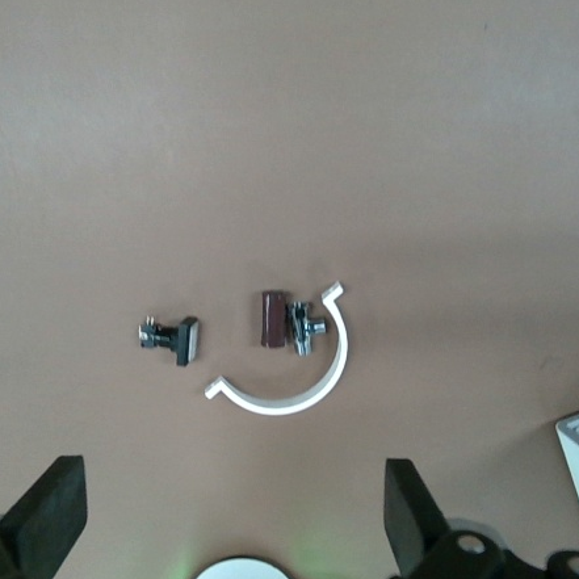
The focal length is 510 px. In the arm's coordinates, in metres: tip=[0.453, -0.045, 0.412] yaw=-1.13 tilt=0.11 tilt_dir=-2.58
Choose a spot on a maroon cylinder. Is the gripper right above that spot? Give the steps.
Maroon cylinder: pixel (272, 298)
Going straight down, the gripper lands at: (252, 278)
Offset right in the image ≈ 0.021 m
Offset up in the image ≈ -0.019 m
Image right, in the arm's axes = (cos(yaw), sin(yaw)) = (cos(-1.13), sin(-1.13)) = (0.427, -0.904)
Image up, in the arm's axes = (-sin(yaw), cos(yaw)) = (0.904, 0.427)
Move = offset right · image right + offset up · image up = 0.021 · (0.427, -0.904) + (-0.019) · (0.904, 0.427) = (-0.008, -0.027) m
Goal = tip + move = (0.453, -0.045) + (-0.008, -0.027) = (0.445, -0.072) m
Distance to move = √((-0.008)² + (-0.027)²) = 0.028 m
Lined up (within 0.02 m)? 0.028 ≥ 0.02, so no
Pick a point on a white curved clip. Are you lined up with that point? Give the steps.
White curved clip: pixel (260, 406)
Going straight down, the gripper lands at: (252, 278)
Offset right in the image ≈ 0.005 m
Offset up in the image ≈ -0.148 m
Image right, in the arm's axes = (cos(yaw), sin(yaw)) = (cos(-1.13), sin(-1.13)) = (0.427, -0.904)
Image up, in the arm's axes = (-sin(yaw), cos(yaw)) = (0.904, 0.427)
Move = offset right · image right + offset up · image up = 0.005 · (0.427, -0.904) + (-0.148) · (0.904, 0.427) = (-0.132, -0.068) m
Goal = tip + move = (0.453, -0.045) + (-0.132, -0.068) = (0.321, -0.113) m
Distance to move = √((-0.132)² + (-0.068)²) = 0.148 m
Lined up (within 0.02 m)? 0.148 ≥ 0.02, so no
